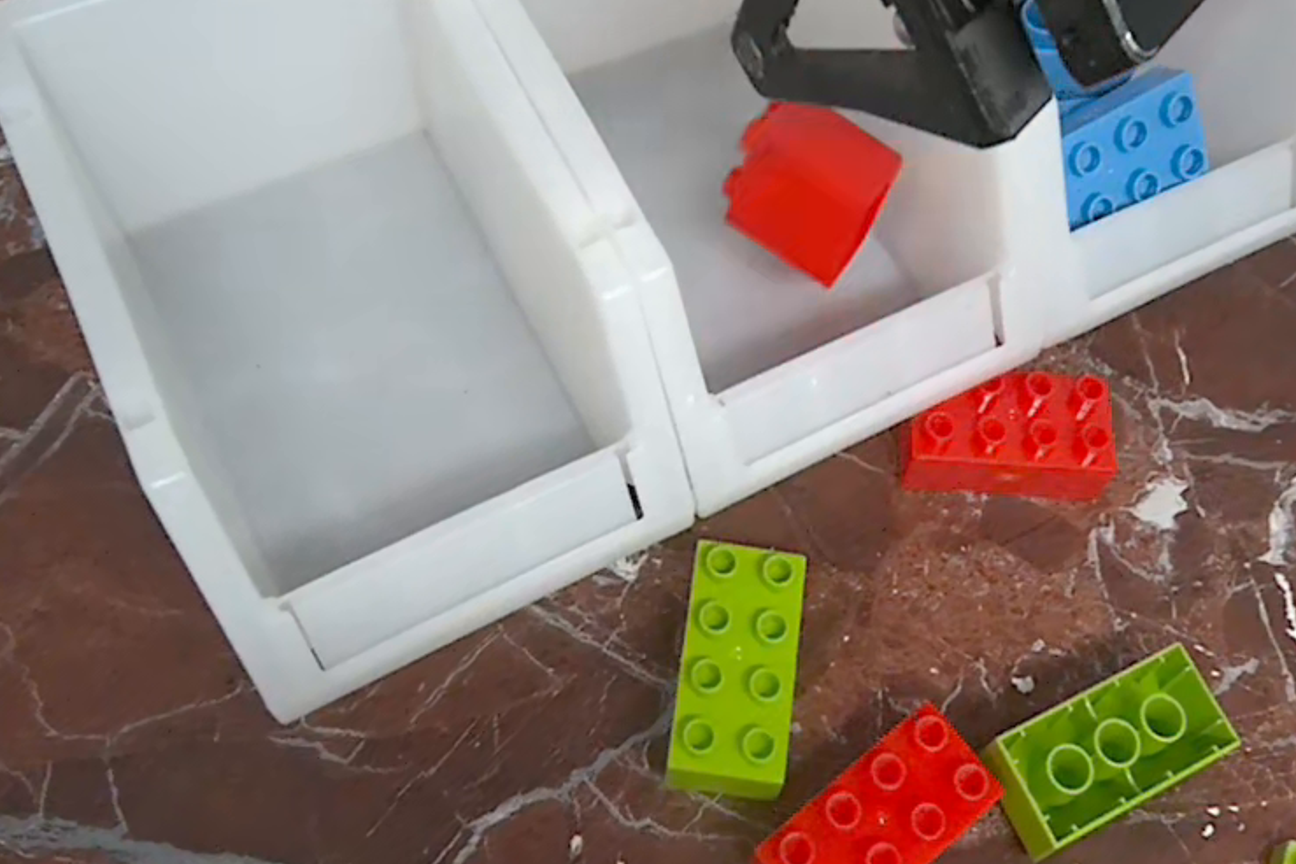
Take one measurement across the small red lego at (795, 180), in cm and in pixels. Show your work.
Actual size ≈ 4.6 cm
Edges: (742, 149), (874, 225)
Size in pixels = √((874 − 742)² + (225 − 149)²) = 152 px
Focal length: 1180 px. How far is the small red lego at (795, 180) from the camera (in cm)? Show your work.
Depth = focal length × actual size ÷ size in pixels = 1180 × 4.6 ÷ 152 = 35.7 cm
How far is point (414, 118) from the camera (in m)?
0.389
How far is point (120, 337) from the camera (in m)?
0.273
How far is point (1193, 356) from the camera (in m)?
0.403
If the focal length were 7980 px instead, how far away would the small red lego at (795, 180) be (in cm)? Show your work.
Depth = focal length × actual size ÷ size in pixels = 7980 × 4.6 ÷ 152 = 241.5 cm
